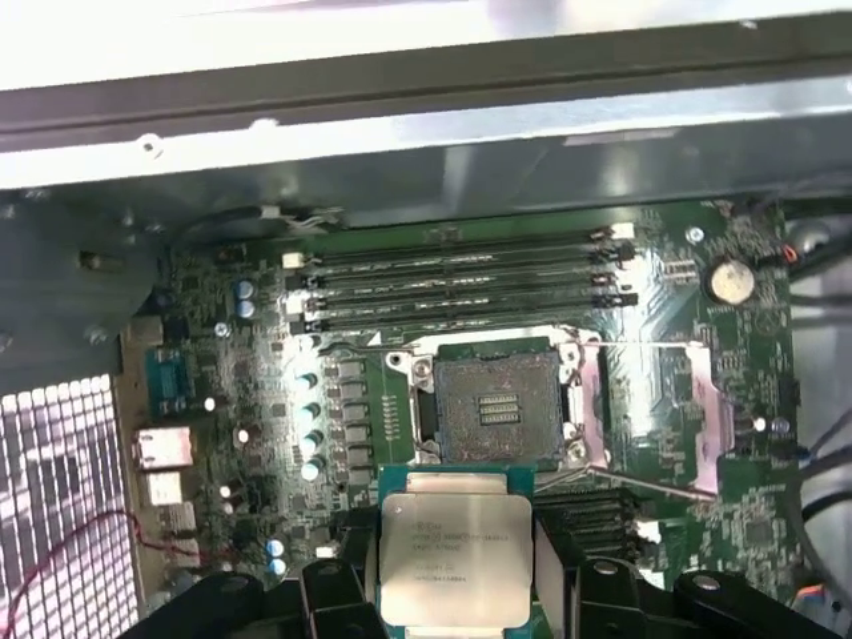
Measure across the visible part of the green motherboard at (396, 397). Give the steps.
Actual size ~ 30.7 cm
Endpoints: (152, 395), (796, 401)
Apparent size = sqrt((796 - 152)**2 + (401 - 395)**2) = 644 px
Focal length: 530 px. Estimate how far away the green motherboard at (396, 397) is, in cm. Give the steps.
Depth = focal length * actual size / apparent size = 530 * 30.7 / 644 = 25.3 cm
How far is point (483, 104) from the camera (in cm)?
10.2
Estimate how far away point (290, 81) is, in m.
0.102
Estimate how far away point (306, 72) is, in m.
0.101
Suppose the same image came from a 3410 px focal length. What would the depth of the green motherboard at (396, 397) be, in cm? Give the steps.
Depth = focal length * actual size / apparent size = 3410 * 30.7 / 644 = 162.6 cm
